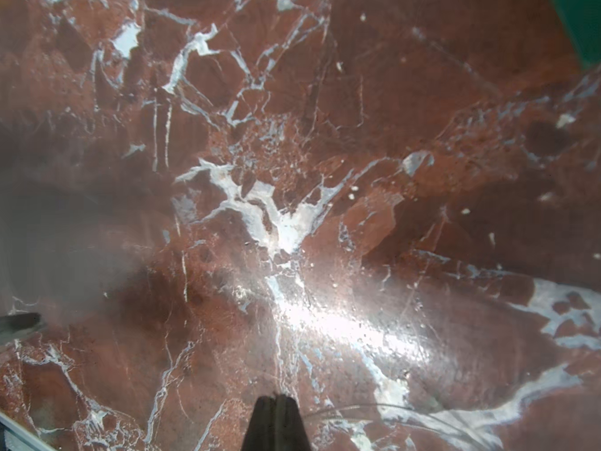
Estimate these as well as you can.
| camera depth of the spot at pixel column 149, row 299 | 19.5 centimeters |
| the spot at pixel column 503, row 422 camera range | 13.9 centimeters |
| the spot at pixel column 469, row 241 distance to camera | 13.2 centimeters |
| true distance the spot at pixel column 151, row 346 to the spot at pixel column 63, row 409 | 14.5 centimeters |
| the spot at pixel column 18, row 26 range from camera | 19.3 centimeters |
| distance from the spot at pixel column 469, row 241 to the spot at pixel column 18, row 26 | 30.1 centimeters |
